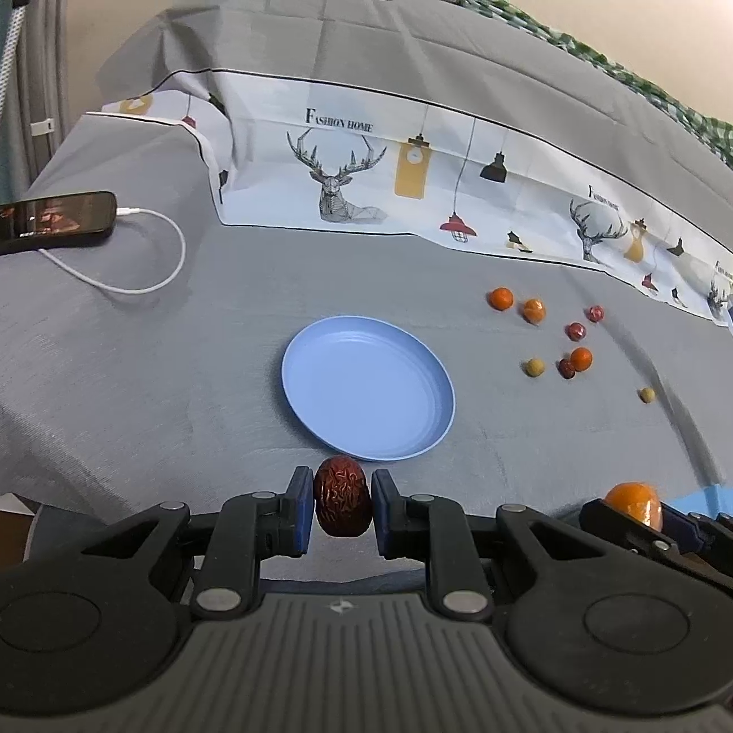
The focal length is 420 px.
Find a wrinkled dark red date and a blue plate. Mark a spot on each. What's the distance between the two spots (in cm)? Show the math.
Wrinkled dark red date: pixel (343, 499), depth ≈ 12.7 cm
Blue plate: pixel (364, 385), depth ≈ 47.7 cm
Difference across the image ≈ 3.6 cm
Depth difference = 47.7 - 12.7 = 35.0 cm
Straight-line distance = sqrt(difference across the image^2 + depth difference^2) = sqrt(3.6^2 + 35.0^2) = 35.2 cm
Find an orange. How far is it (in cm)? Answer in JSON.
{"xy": [637, 499], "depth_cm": 16.0}
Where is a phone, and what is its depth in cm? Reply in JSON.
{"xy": [76, 220], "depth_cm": 29.7}
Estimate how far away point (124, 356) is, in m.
0.311
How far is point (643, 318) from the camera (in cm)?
76.0
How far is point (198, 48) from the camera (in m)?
0.529
